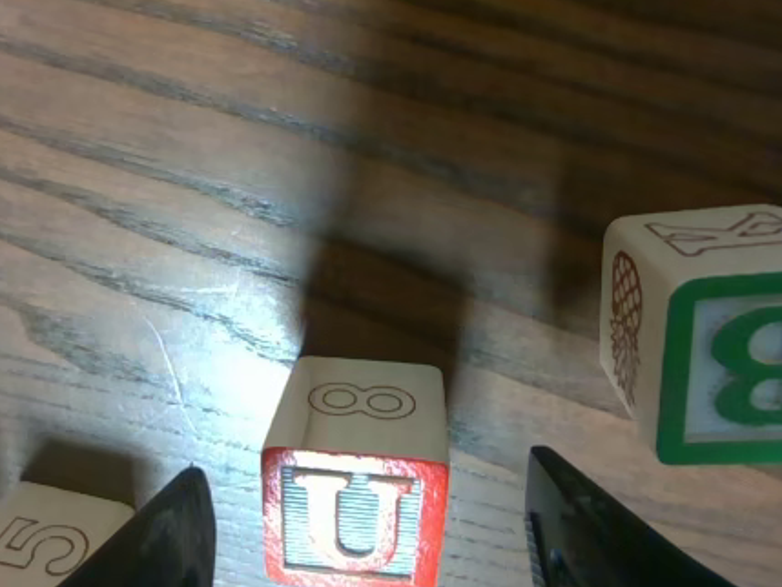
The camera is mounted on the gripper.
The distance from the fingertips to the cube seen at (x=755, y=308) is 6.5 cm.
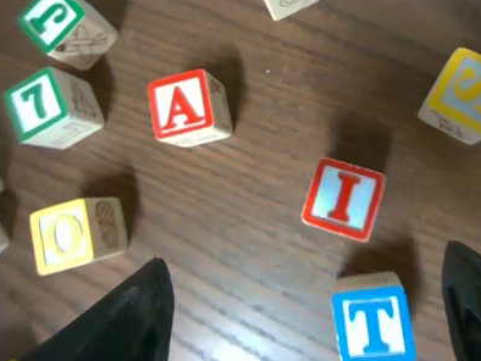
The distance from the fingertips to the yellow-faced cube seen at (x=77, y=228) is 13.5 cm.
